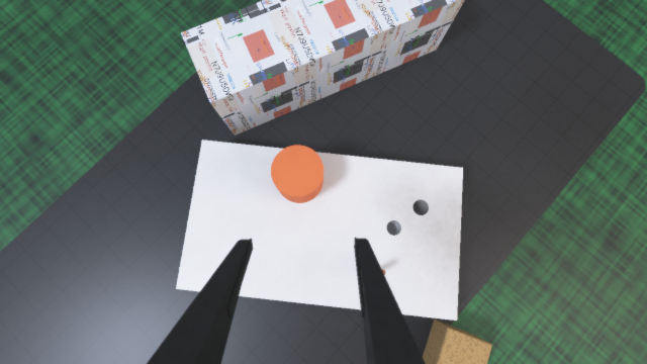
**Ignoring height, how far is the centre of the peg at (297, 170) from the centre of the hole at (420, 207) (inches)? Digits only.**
3.5

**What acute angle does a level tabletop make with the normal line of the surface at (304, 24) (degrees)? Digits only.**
90

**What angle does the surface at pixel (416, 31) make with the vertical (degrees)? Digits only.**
0

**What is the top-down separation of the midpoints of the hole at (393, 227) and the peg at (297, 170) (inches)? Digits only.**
2.9

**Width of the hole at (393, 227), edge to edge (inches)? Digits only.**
0.4

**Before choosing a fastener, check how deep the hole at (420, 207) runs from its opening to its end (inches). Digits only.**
0.9

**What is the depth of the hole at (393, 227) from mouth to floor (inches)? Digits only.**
0.6

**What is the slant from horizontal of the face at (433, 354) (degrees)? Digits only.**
90

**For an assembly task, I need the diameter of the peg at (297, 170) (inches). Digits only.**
1.3

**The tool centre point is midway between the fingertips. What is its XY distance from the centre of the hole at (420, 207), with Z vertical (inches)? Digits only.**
3.2

